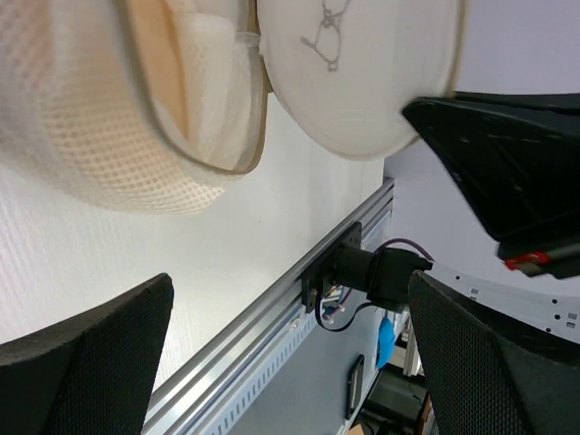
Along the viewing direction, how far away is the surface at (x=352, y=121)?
22.3 centimeters

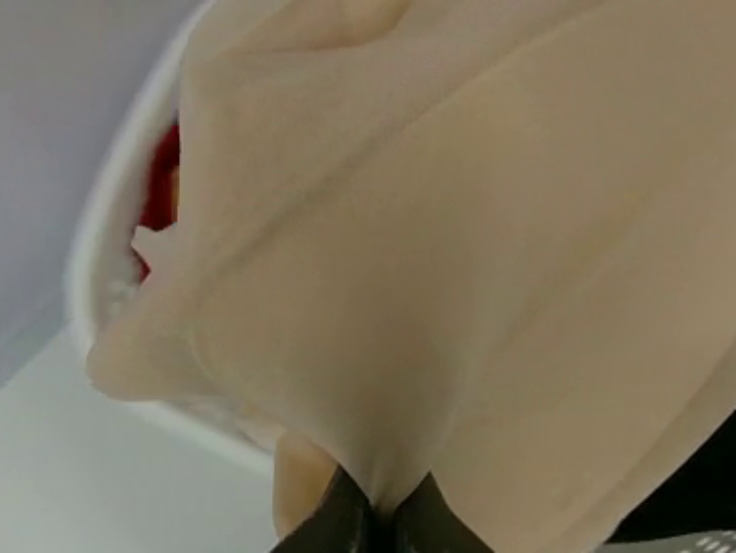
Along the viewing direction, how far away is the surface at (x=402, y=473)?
12.0 centimeters

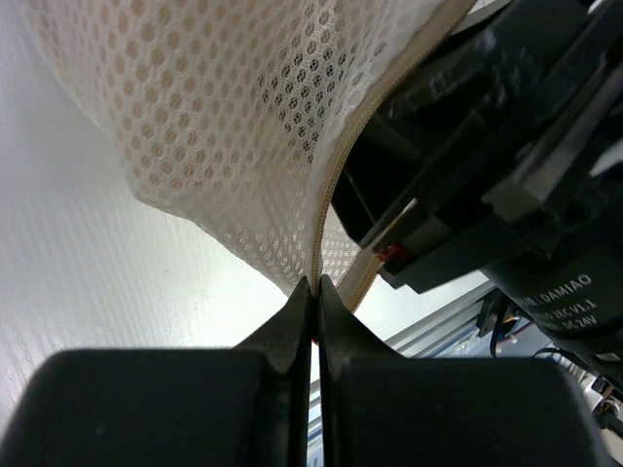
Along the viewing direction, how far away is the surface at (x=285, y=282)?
15.5 centimeters

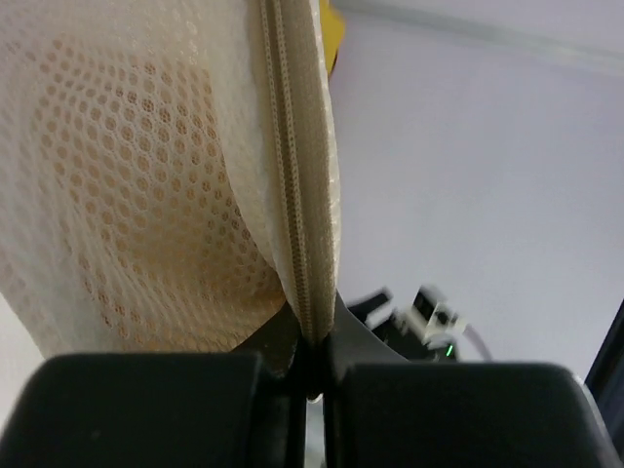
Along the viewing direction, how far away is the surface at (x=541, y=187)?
81.5 centimeters

